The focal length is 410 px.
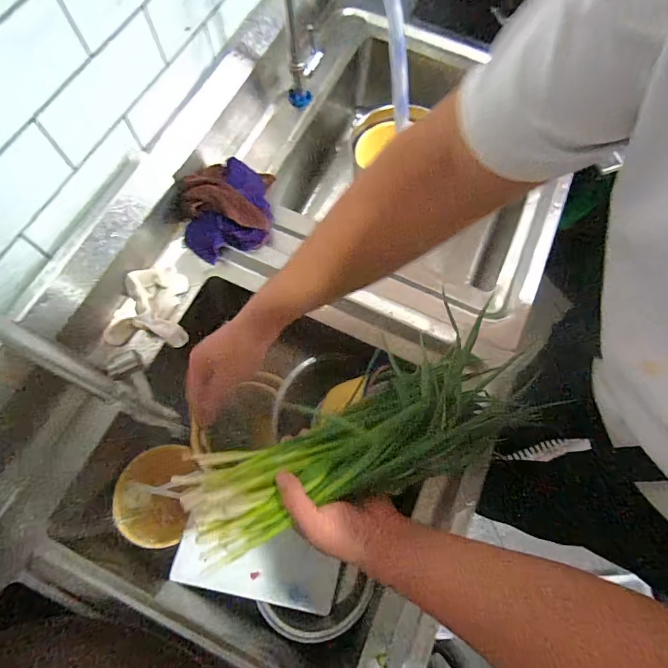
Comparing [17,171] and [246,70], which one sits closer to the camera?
[17,171]

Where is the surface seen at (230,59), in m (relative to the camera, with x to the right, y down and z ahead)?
(-0.164, -0.435, 0.642)

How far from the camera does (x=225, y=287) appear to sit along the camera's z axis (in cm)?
63.5

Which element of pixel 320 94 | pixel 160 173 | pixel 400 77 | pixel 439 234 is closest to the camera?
pixel 439 234

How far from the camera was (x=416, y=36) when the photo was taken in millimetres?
822

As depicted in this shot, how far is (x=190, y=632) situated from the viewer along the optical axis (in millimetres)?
474

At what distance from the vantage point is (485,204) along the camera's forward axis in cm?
38.1

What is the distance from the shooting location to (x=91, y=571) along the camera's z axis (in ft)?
1.617

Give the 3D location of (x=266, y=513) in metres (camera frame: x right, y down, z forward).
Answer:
(-0.067, 0.180, 0.406)

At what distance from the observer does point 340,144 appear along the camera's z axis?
94.9 cm

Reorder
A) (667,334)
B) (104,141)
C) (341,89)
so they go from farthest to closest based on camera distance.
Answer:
(341,89) → (104,141) → (667,334)

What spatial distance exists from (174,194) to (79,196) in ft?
0.412

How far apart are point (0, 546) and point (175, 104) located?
615 mm

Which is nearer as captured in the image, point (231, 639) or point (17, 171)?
point (17, 171)

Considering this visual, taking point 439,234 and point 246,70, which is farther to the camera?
point 246,70

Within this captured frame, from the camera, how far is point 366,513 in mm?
392

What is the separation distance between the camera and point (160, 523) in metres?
0.608

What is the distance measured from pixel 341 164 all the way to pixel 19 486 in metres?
0.811

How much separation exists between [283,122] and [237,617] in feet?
2.641

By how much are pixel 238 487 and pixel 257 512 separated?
0.112 feet

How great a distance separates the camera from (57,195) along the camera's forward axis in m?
0.483

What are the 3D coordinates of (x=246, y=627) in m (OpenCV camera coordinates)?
(-0.123, 0.411, 0.569)

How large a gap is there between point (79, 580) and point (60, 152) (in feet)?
1.661
